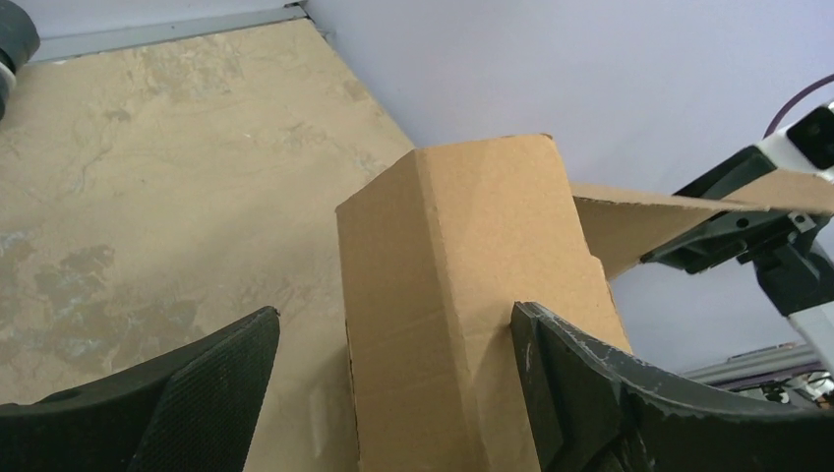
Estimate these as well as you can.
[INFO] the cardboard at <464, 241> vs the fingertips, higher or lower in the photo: Higher.
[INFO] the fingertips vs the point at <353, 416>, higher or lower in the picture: Higher.
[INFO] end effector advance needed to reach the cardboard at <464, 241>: 0.03 m.
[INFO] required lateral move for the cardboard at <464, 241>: Right.
